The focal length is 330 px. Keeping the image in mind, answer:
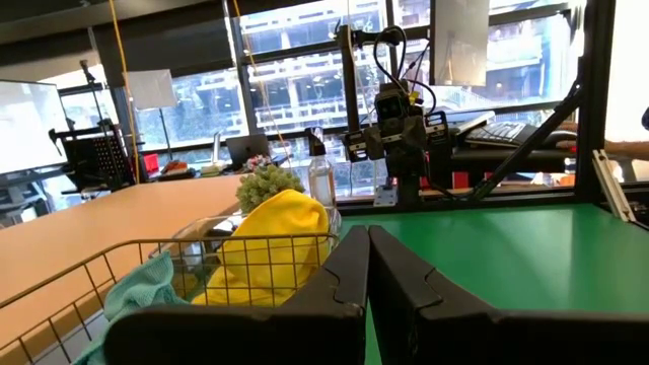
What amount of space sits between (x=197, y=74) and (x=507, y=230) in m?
3.752

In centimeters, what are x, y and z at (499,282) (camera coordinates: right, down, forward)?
(23.5, 13.2, 44.5)

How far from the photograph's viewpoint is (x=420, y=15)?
330.2 cm

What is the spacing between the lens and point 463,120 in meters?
1.154

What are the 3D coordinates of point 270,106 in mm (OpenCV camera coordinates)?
(-627, -866, 3604)

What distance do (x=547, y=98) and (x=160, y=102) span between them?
3.951 meters

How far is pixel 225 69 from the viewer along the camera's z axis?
3572mm

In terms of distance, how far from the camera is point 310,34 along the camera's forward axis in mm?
3409

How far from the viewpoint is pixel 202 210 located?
3.198 feet

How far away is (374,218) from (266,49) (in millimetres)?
3240

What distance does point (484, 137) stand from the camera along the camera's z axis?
1038 millimetres

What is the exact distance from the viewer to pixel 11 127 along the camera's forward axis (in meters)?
3.445

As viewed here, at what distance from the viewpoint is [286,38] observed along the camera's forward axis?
11.309 ft

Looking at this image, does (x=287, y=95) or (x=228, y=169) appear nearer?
(x=228, y=169)

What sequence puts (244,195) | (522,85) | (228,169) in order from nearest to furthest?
(244,195) → (228,169) → (522,85)

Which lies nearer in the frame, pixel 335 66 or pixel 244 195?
pixel 244 195

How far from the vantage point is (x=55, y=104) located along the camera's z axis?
12.388 ft

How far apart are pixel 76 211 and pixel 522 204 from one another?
1400 mm

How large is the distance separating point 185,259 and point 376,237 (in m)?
0.565

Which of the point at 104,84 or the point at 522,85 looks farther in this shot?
the point at 104,84

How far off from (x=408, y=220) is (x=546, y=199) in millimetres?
297

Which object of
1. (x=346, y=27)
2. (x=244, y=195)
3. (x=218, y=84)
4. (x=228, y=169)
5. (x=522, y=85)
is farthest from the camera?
(x=218, y=84)

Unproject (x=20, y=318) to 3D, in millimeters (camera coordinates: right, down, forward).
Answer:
(-439, 190, 466)
